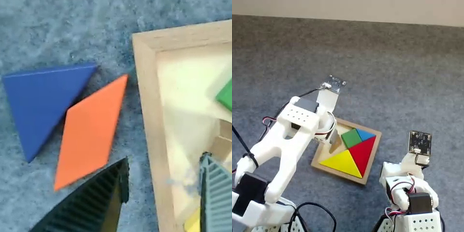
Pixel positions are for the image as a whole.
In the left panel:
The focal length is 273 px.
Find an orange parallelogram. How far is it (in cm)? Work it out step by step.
Position in the image: (91, 132)
Endpoints: (64, 126), (112, 137)
Size in the image = sqrt((112 - 64)^2 + (137 - 126)^2) = 49 px
Physical size: about 2.5 cm
Depth = focal length * physical size / size in the image = 273 * 2.5 / 49 = 13.9 cm
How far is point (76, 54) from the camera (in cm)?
13.5
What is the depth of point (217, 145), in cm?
13.4
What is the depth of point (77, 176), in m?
0.14
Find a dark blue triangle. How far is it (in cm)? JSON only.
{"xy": [42, 104], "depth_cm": 13.4}
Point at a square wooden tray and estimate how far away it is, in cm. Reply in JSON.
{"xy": [148, 119], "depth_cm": 13.7}
